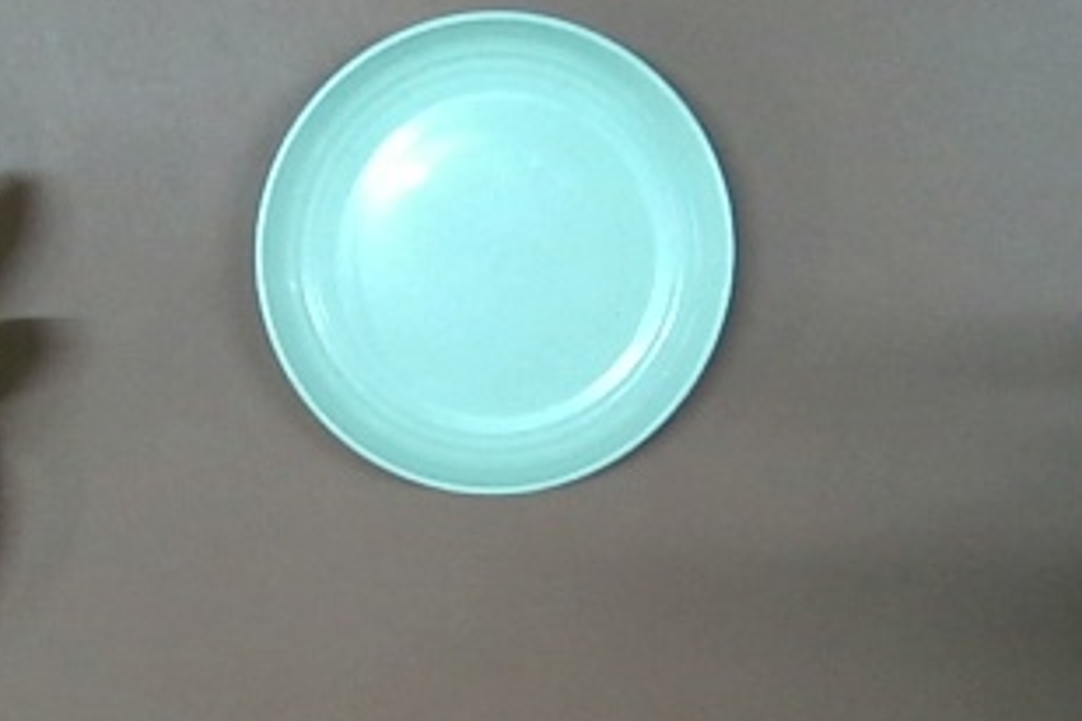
9 cm of clearance, enough for the smooth round mint plate at (x=491, y=232)? Write 1 for yes and 0 for no.
Answer: 0
How far does the camera sit from the smooth round mint plate at (x=491, y=232)?
Answer: 58.1 cm
